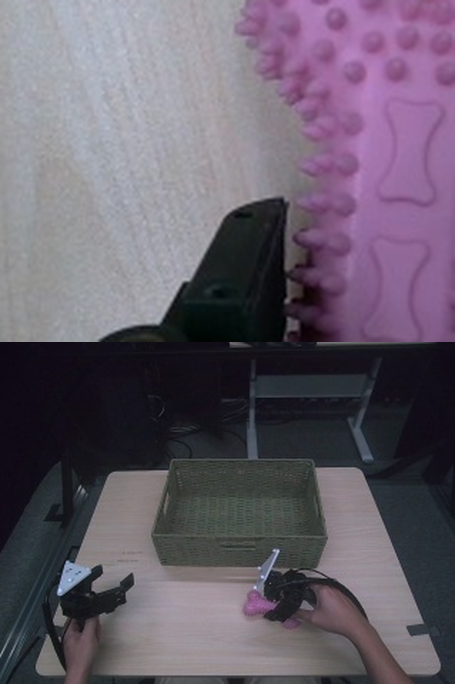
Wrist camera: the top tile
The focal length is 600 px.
Find out if point (78, 163) is farther than 250 millimeters from the camera
No
ok so point (92, 213) and the pink spiked bone toy at (398, 230), which one is further away from the camera in this shot
point (92, 213)
Give me the depth of point (169, 222). (Unit: mm) Just the number.
121
Range to point (114, 191)? (Unit: mm) Just the number.
124
Is distance camera to point (53, 290) smaller than 200 millimeters?
Yes
Give me the range from the camera to point (144, 185). (Unit: mm) Just the number.
123
What's the camera depth reading for point (227, 97)? (Unit: mm) Just the number.
121
